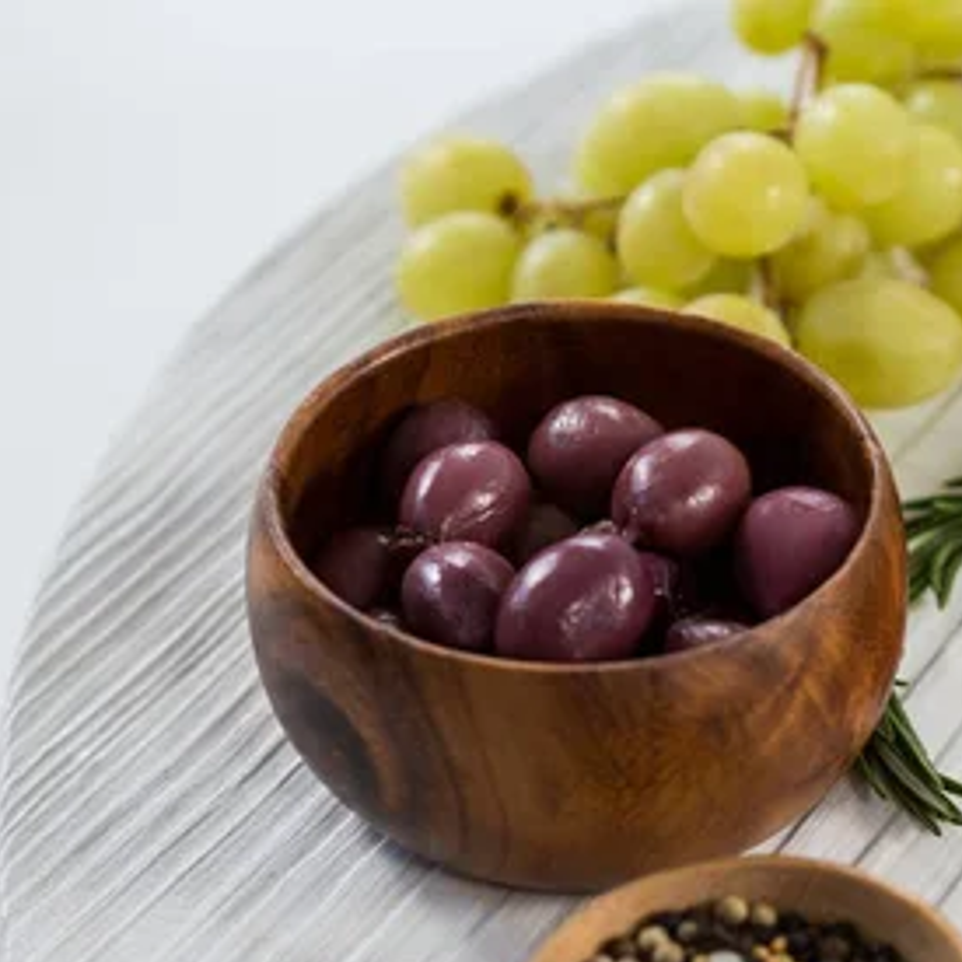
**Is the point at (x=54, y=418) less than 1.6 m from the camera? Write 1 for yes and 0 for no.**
1

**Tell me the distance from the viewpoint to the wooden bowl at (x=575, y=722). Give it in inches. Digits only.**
20.4

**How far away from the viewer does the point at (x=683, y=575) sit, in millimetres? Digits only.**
557

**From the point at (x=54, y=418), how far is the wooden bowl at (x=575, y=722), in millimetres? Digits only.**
293

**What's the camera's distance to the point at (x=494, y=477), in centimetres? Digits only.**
55.3

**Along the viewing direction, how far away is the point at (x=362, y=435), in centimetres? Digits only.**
56.8

